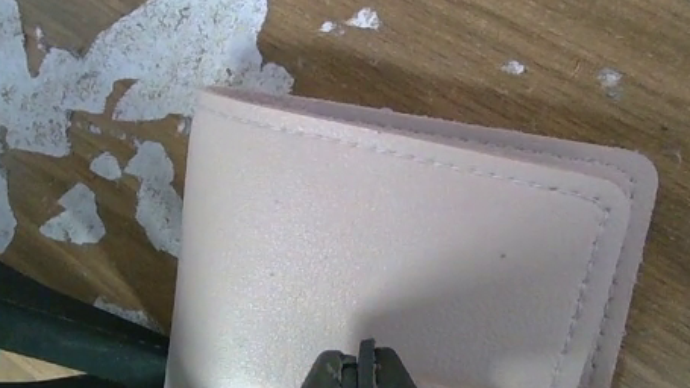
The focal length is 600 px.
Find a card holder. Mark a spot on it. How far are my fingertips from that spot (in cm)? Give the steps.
Where the fingertips would meet: pixel (358, 382), depth: about 9.6 cm
Card holder: pixel (479, 250), depth: about 9.0 cm
Forward = object depth - fingertip depth = 9.0 - 9.6 = -0.6 cm
Right of the fingertips: about 1.8 cm
Down from the fingertips: about -2.2 cm
Straight-line distance = sqrt(forward^2 + right^2 + down^2) = sqrt((-0.6)^2 + 1.8^2 + (-2.2)^2) = 2.9 cm
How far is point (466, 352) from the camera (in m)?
0.092
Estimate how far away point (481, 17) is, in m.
0.101
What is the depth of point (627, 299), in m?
0.089
